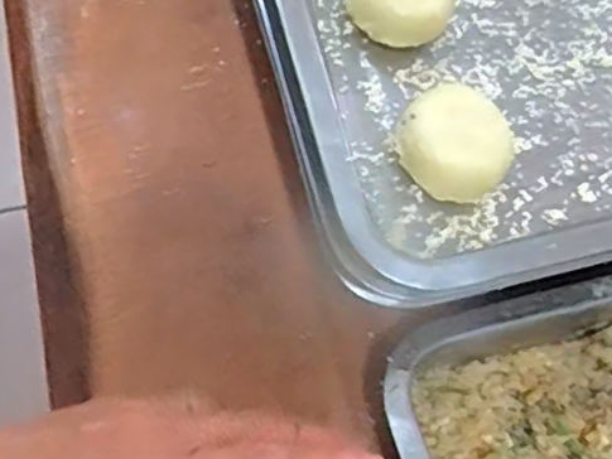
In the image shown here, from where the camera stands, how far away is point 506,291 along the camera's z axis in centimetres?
36.6

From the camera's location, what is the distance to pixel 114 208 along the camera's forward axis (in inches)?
15.92

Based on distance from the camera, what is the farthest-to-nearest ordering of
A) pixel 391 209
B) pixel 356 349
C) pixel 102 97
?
1. pixel 102 97
2. pixel 356 349
3. pixel 391 209

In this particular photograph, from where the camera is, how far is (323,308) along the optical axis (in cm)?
39.4

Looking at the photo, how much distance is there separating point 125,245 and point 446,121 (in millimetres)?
172

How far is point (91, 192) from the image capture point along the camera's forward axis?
1.329ft

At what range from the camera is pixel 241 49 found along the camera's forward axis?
454 millimetres

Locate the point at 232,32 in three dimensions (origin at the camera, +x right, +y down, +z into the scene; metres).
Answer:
(-0.043, -0.115, 0.457)

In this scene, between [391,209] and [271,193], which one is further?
[271,193]

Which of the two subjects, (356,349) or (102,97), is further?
(102,97)

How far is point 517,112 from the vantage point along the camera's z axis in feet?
1.26

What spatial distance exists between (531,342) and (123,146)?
0.773 ft

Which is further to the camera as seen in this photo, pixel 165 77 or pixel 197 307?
pixel 165 77

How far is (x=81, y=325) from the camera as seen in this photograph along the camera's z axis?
14.83 inches

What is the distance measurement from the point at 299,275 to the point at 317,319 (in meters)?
0.03

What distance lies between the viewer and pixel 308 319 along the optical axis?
1.284ft

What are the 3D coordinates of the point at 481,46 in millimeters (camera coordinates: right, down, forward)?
(91, -95, 396)

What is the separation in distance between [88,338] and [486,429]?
0.19 meters

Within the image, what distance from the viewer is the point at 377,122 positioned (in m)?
0.37

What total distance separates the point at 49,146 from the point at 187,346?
0.425 feet

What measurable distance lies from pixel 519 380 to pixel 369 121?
0.15 metres

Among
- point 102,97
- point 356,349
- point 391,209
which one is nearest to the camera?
point 391,209

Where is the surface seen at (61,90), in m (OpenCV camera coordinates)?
(-0.132, -0.075, 0.428)
